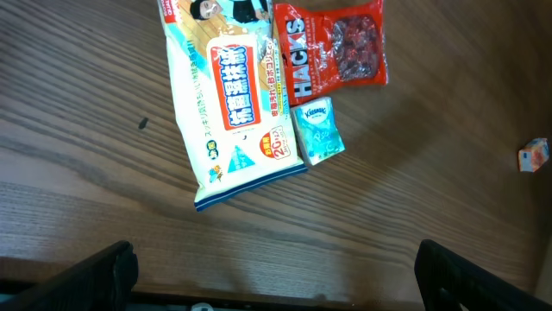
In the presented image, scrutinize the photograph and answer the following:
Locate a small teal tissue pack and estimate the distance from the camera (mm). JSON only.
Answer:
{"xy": [320, 130], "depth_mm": 337}

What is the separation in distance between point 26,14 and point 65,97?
70 mm

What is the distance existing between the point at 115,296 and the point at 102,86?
9.29 inches

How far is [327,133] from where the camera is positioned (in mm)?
342

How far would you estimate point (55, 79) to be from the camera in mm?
245

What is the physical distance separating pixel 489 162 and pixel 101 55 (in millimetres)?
679

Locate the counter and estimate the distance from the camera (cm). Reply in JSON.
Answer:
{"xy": [414, 173], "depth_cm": 46.6}

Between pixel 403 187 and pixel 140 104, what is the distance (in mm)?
401

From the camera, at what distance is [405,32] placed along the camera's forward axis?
423 millimetres

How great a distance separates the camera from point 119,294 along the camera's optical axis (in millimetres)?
86

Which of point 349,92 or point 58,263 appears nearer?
point 58,263

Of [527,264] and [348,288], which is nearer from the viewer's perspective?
[348,288]

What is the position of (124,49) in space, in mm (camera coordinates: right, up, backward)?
(-145, 102, -265)

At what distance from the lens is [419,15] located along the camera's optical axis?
43.1 cm

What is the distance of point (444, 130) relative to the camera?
48.9 centimetres

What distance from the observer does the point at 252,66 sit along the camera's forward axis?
285 mm

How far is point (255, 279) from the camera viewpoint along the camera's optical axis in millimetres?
355

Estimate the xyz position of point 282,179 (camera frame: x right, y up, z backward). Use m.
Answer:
(0.007, -0.029, -0.356)

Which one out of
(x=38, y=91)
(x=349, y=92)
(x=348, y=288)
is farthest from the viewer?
(x=348, y=288)
